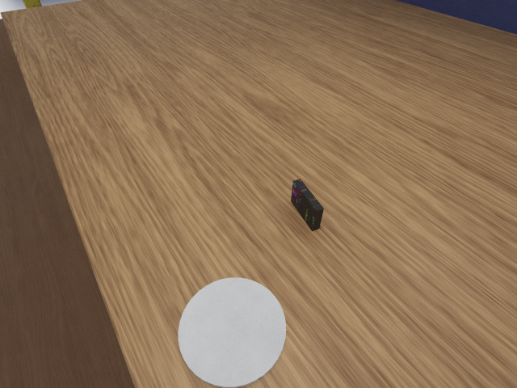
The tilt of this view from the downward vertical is 45°.
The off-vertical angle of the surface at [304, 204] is 1°.
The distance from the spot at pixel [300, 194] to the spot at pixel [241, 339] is 6.6 in.
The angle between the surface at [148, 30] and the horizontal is 0°.
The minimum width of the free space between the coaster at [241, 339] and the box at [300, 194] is 3.6 in.
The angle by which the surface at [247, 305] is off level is 0°.
